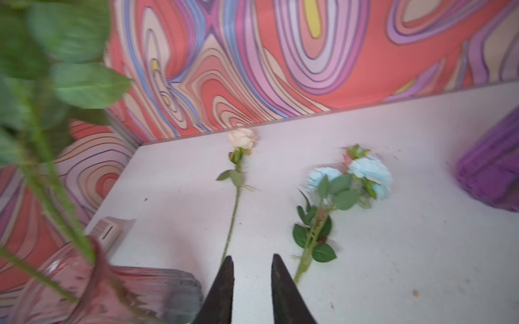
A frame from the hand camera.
### The cream rose seen at (242, 138) is the destination. Which way should the pale blue spray seen at (365, 173) be pushed: left or right?
(1) right
(2) left
(2) left

### To reach the pale blue spray seen at (365, 173), which is stationary, would the cream rose seen at (242, 138) move closer to the camera or farther from the camera?
(1) farther
(2) closer
(2) closer

